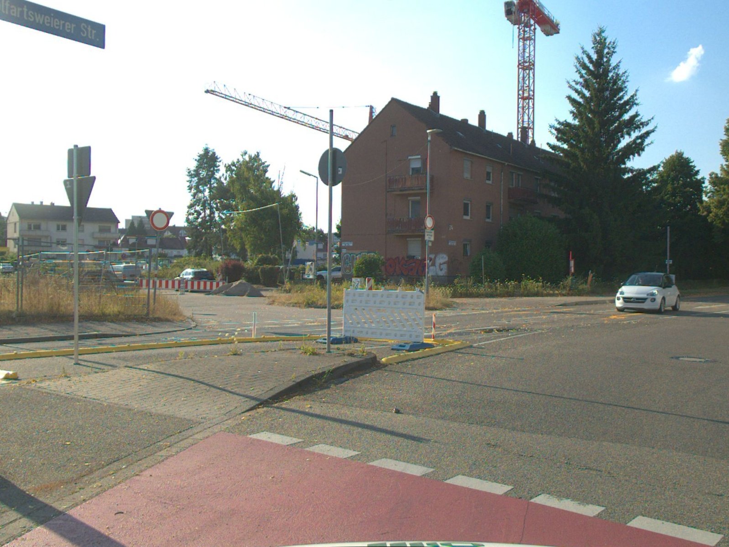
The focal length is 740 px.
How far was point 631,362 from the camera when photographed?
12347 mm

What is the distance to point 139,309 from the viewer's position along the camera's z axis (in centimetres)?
2061

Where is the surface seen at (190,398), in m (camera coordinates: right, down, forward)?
(-1.96, 1.34, 8.36)

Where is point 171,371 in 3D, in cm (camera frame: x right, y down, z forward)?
(-253, 122, 973)

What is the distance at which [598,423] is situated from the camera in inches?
289

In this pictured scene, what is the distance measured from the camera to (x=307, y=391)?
8994mm

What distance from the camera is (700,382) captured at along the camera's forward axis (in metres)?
10.0

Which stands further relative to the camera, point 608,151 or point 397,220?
point 608,151

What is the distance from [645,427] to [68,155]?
9.28 m

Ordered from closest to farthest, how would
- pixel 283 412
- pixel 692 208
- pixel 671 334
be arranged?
pixel 283 412 < pixel 671 334 < pixel 692 208

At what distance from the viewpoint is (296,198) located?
234 ft

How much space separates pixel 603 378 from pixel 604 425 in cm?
334

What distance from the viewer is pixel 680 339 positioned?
1677 centimetres

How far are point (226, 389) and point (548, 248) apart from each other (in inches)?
1760

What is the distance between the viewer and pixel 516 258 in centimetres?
5076

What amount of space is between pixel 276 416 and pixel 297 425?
53cm

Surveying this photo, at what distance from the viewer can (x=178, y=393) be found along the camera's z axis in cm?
857

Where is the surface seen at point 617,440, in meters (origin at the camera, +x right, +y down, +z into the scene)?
(2.28, 1.43, 6.58)

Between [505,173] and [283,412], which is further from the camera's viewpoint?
[505,173]

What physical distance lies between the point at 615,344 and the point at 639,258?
40299 millimetres

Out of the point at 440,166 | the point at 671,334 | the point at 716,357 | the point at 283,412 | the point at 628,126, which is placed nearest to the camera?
the point at 283,412

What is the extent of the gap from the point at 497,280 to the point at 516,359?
118 ft

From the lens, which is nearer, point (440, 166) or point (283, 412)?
point (283, 412)
